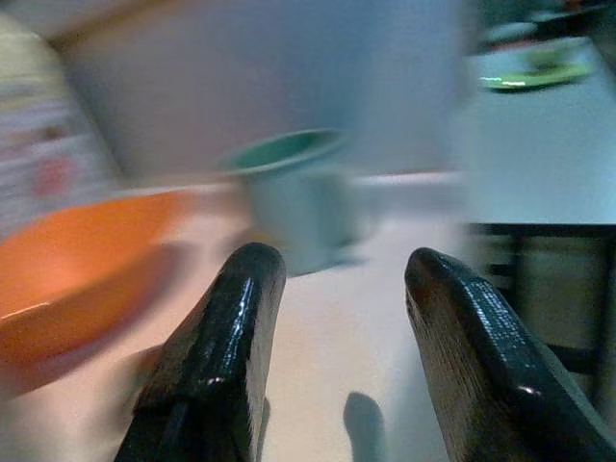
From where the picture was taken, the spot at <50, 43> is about 37.3 centimetres away.
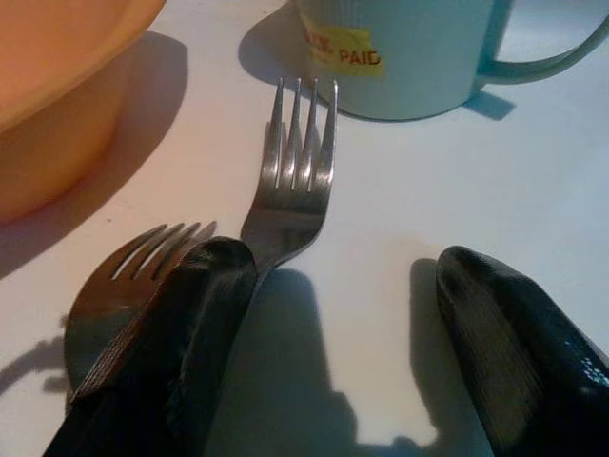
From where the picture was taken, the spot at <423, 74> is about 12.8 centimetres away.
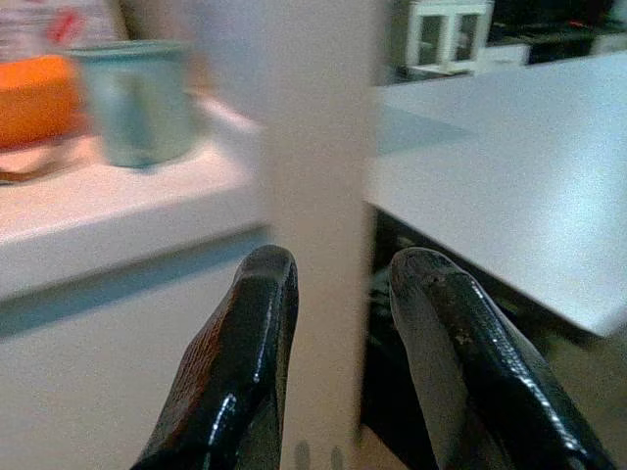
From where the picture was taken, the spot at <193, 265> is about 28.5 centimetres away.
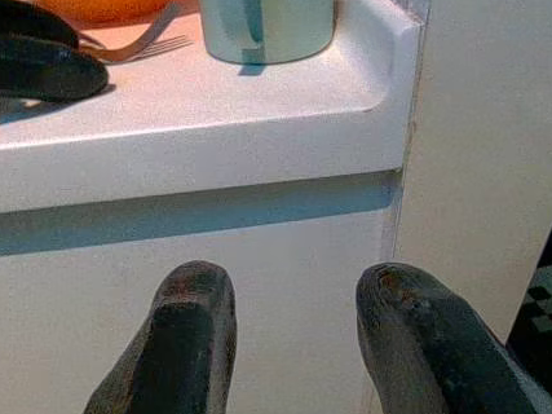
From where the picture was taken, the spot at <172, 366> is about 6.4 centimetres away.
